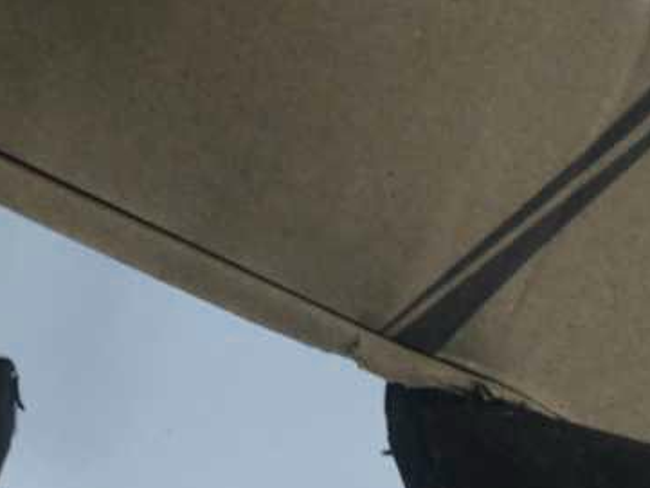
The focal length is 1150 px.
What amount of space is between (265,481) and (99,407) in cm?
3.6

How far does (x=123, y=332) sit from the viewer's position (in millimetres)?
217

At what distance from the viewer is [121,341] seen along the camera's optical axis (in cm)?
21.7

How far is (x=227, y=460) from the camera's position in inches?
8.80

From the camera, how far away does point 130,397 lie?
0.719 feet

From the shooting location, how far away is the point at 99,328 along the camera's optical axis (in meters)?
0.216

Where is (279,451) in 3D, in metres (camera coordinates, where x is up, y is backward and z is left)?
(-0.041, -0.224, 0.009)

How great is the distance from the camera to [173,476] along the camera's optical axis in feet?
0.731

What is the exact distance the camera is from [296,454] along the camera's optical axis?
225 millimetres

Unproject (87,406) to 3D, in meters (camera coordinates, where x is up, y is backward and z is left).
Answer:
(-0.031, -0.218, 0.046)

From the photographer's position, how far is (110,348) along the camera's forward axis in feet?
0.711

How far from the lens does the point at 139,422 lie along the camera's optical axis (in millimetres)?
220

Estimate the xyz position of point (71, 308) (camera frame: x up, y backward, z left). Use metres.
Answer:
(-0.012, -0.214, 0.048)
